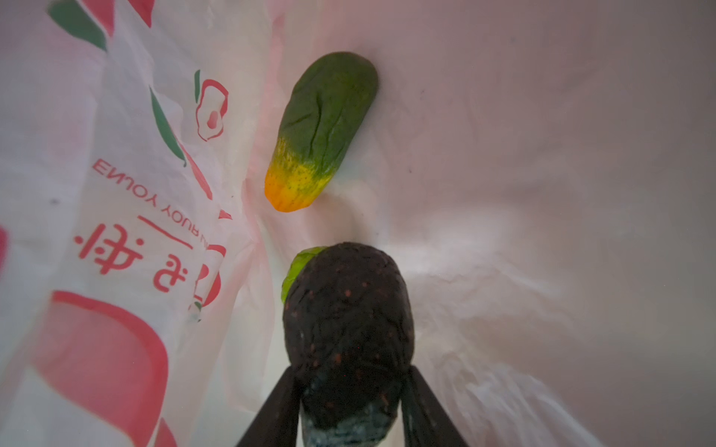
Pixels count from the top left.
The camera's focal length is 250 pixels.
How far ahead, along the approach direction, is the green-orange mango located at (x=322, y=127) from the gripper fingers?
about 10.5 centimeters

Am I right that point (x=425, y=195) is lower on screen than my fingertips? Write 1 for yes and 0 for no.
0

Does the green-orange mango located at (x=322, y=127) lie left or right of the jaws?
left

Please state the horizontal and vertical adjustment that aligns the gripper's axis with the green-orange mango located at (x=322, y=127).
1.6 centimeters to the left and 7.3 centimeters up

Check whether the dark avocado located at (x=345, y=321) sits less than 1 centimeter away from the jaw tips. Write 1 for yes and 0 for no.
0

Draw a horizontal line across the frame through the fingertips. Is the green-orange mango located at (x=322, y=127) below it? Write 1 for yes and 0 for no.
0

